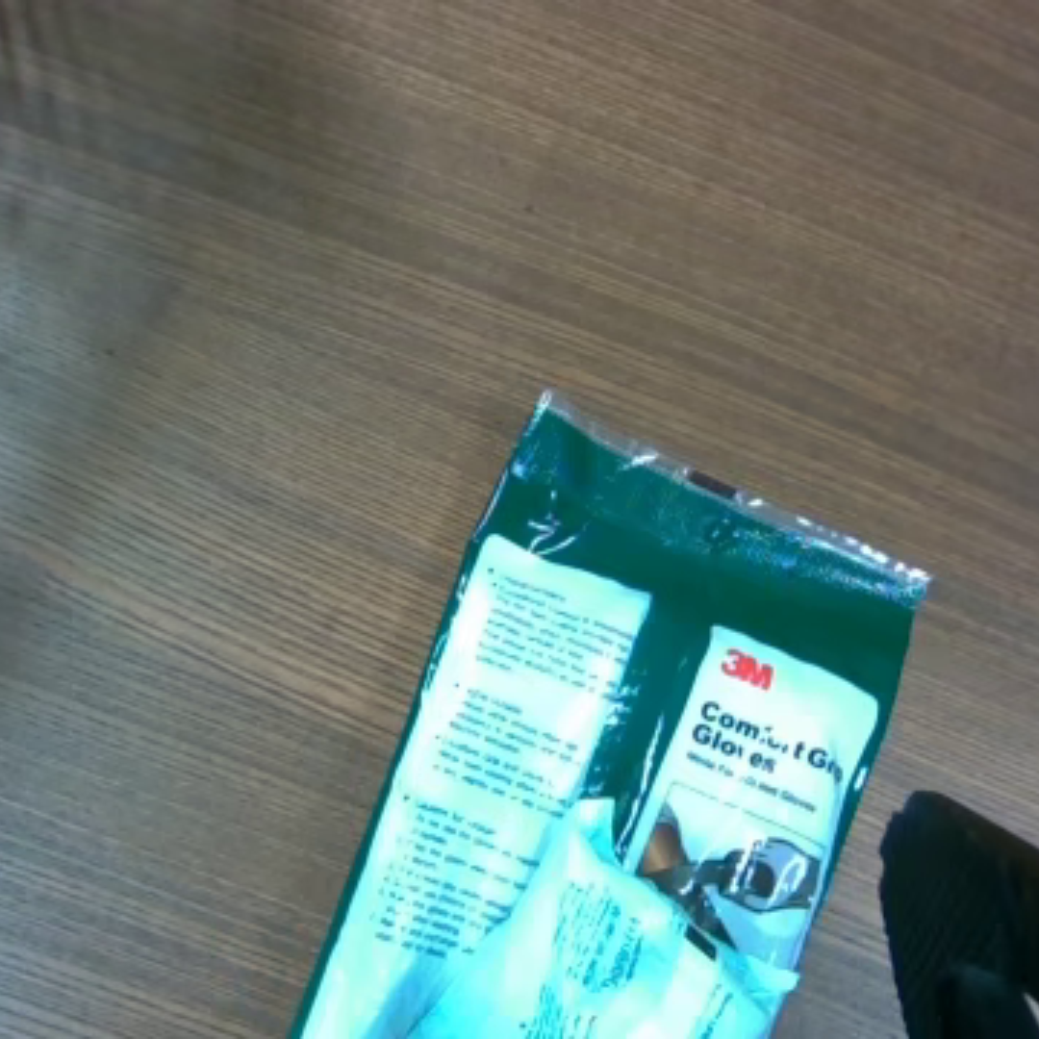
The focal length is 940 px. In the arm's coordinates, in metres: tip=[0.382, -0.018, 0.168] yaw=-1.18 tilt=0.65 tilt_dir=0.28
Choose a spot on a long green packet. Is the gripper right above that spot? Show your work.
Long green packet: pixel (662, 676)
Going straight down, the gripper lands at: (339, 756)
Error right in the picture ≈ 0.092 m
Error up in the picture ≈ 0.023 m
Picture right, in the arm's axes = (cos(yaw), sin(yaw)) = (cos(-1.18), sin(-1.18)) = (0.381, -0.925)
Picture up, in the arm's axes = (-sin(yaw), cos(yaw)) = (0.925, 0.381)
Move = error right × picture right + error up × picture up = 0.092 × (0.381, -0.925) + 0.023 × (0.925, 0.381) = (0.056, -0.076) m
New position = tip + move = (0.382, -0.018) + (0.056, -0.076) = (0.438, -0.094) m
Length of the move = √(0.056² + (-0.076)²) = 0.094 m
Lined up (within 0.02 m)? 0.094 ≥ 0.02, so no
